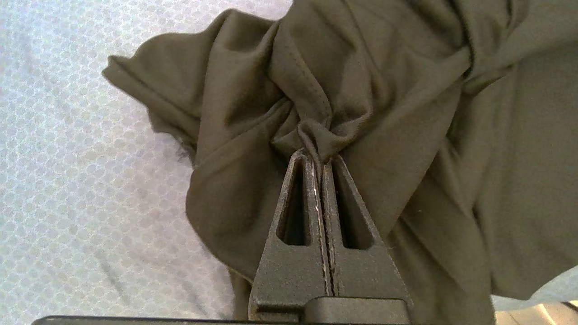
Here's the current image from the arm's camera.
Input: What's the depth to the garment at (x=406, y=90)? Use centimeters. Tell me briefly.
Output: I'd say 14.3 cm.
Input: How far is the point at (x=158, y=129) to the point at (x=489, y=194)? Use centimeters. Tell me briefly.
Output: approx 18.2 cm
Input: What is the depth value of the point at (x=158, y=129)? Use centimeters. Tell me briefly.
Output: Looks like 17.0 cm.
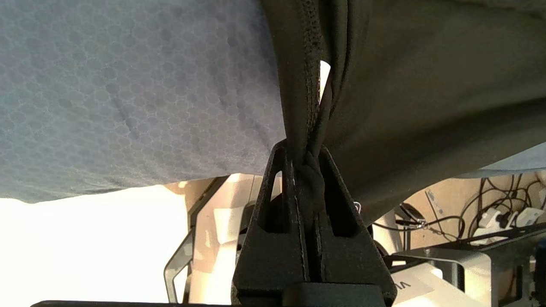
Input: What's the depth to the point at (x=243, y=60)? Use centimeters. Tell me briefly.
Output: I'd say 17.4 cm.
Input: How far is the point at (x=523, y=257) to the garment at (x=428, y=85)? Use centimeters. Tell me briefly.
Output: approx 39.8 cm
Input: What is the depth value of the garment at (x=428, y=85)? Use centimeters. Tell me briefly.
Output: Looks like 20.4 cm.
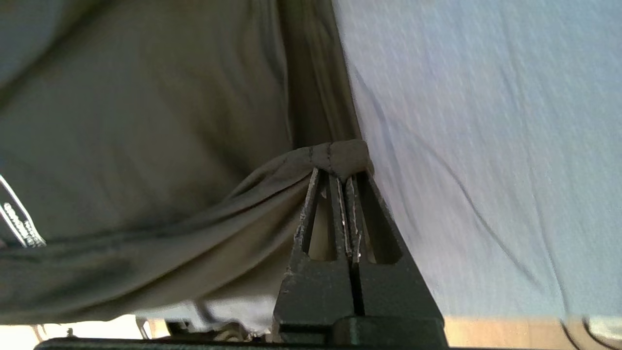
Input: What's the depth to the sheet at (x=486, y=145)? Use centimeters. Tell me briefly.
Output: I'd say 17.3 cm.
Input: How far is the sheet at (x=486, y=145) to the point at (x=210, y=28)? Use centimeters. Tell me briefly.
Output: approx 17.8 cm
Input: What is the depth value of the point at (x=236, y=171)? Use centimeters. Tell me briefly.
Output: Looks like 21.7 cm.
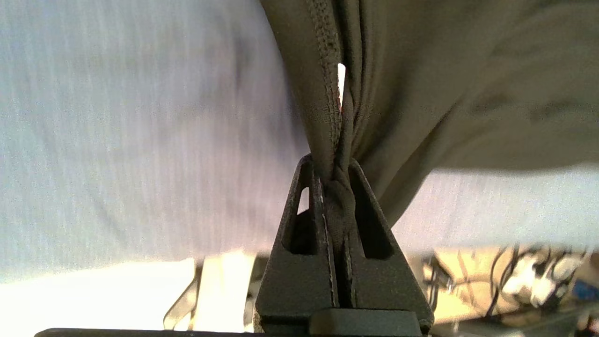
Input: What's the depth to the point at (x=28, y=149)? Use centimeters. Tell me briefly.
Output: I'd say 12.8 cm.
Input: How far is the sheet at (x=117, y=141) to the point at (x=259, y=54)? Use centimeters. Tell me briefly.
Output: approx 7.6 cm
Input: What is the depth value of the sheet at (x=117, y=141)? Use centimeters. Tell me briefly.
Output: Looks like 13.6 cm.
